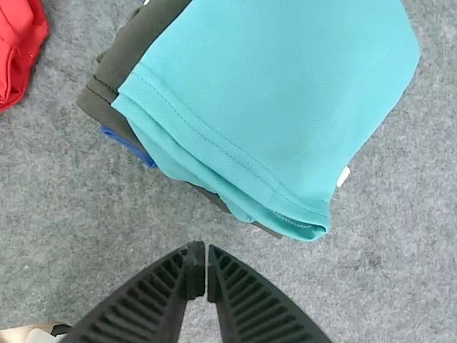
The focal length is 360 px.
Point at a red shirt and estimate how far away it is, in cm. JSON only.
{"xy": [6, 30], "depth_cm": 21.9}
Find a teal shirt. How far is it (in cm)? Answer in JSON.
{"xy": [256, 97], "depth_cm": 19.6}
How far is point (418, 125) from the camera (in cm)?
32.5
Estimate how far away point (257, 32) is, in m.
0.191
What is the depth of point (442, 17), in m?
0.317
